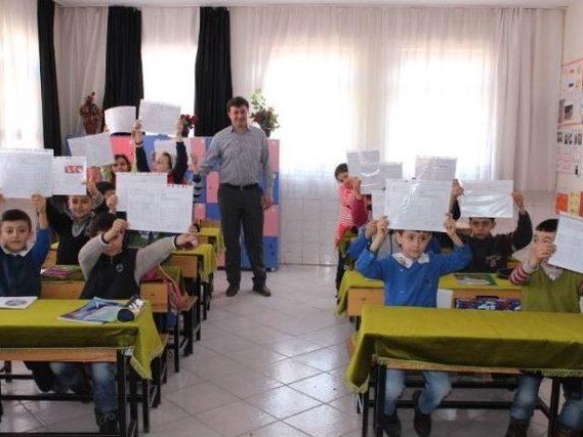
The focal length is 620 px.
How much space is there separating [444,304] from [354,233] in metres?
2.00

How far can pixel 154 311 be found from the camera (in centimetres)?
339

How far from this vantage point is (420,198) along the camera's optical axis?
9.84 feet

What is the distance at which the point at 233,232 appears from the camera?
5855 mm

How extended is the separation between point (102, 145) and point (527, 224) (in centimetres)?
282

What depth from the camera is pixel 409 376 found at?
142 inches

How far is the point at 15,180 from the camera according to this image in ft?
10.4

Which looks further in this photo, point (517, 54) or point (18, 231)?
point (517, 54)

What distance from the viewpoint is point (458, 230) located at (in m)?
4.52

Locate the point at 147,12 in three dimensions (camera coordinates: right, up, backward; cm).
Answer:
(-176, 251, -746)

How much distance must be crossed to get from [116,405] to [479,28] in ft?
20.2

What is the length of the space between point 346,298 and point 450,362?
103cm

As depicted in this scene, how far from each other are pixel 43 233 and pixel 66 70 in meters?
5.14

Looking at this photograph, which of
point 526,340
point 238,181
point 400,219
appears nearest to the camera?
point 526,340

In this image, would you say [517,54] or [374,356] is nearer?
[374,356]

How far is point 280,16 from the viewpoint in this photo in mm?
7300

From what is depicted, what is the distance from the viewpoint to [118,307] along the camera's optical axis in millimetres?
2699

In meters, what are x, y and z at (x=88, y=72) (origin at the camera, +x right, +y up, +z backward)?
(-2.51, 1.81, -7.55)

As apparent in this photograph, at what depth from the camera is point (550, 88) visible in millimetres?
7267

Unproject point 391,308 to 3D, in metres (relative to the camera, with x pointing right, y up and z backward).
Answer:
(0.47, -0.42, -2.88)

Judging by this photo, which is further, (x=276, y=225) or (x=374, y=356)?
(x=276, y=225)

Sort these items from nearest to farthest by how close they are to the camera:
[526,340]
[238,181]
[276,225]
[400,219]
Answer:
1. [526,340]
2. [400,219]
3. [238,181]
4. [276,225]

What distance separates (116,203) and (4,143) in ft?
12.6
